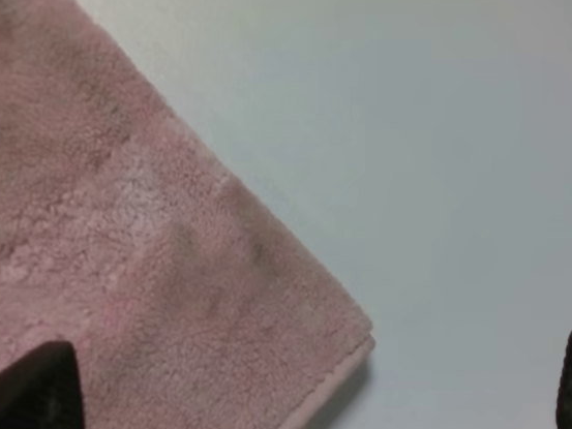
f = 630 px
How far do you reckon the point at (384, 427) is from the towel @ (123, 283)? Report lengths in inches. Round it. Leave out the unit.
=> 5
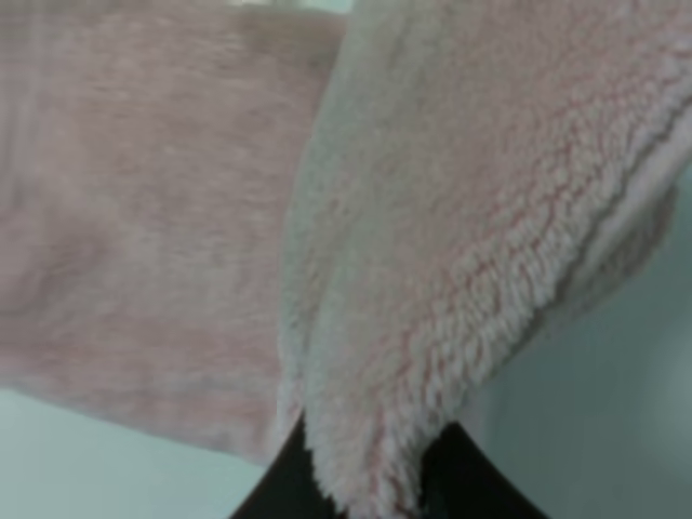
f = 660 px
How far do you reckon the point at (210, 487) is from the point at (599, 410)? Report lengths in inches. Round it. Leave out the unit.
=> 6
